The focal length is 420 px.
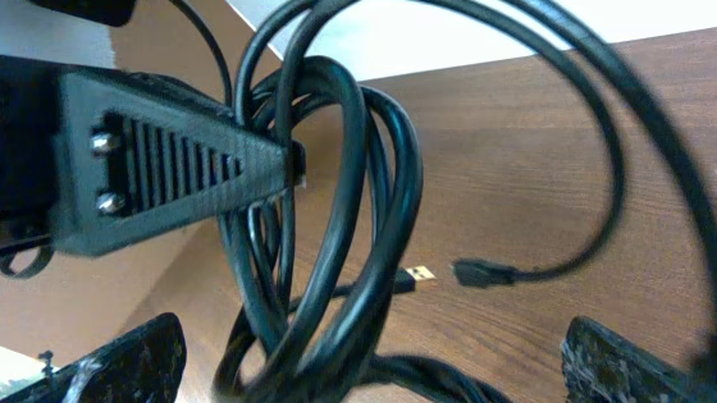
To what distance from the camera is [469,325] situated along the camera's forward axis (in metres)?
0.401

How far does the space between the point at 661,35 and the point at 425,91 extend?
13.80 inches

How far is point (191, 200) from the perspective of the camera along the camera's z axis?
14.1 centimetres

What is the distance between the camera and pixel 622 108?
441 mm

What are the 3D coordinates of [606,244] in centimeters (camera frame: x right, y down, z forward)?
(22.2, 3.9, 36.3)

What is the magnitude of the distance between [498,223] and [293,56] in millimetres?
380

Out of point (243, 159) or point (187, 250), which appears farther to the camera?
point (187, 250)

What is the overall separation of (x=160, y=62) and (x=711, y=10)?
93.2 cm

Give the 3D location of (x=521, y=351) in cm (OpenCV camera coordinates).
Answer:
(14.1, 12.9, 35.4)

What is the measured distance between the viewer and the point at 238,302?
26.87 inches

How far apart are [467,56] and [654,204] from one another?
413 mm

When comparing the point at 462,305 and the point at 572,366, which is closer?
the point at 572,366

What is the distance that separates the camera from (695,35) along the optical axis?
43.5 cm

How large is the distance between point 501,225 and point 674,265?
162 millimetres

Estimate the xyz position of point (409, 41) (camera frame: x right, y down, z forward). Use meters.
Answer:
(0.091, -0.286, 0.733)

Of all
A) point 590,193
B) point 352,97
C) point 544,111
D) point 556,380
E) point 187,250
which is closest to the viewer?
point 352,97

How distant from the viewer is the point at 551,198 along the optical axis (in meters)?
0.428

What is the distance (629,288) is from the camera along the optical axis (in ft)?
1.080

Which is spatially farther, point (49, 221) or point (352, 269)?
point (352, 269)

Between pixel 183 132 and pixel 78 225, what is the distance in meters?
0.051

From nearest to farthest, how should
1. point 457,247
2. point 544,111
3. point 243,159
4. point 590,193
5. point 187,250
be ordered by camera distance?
point 243,159 < point 590,193 < point 457,247 < point 544,111 < point 187,250

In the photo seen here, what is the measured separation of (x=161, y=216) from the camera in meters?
0.143

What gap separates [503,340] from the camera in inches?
14.53
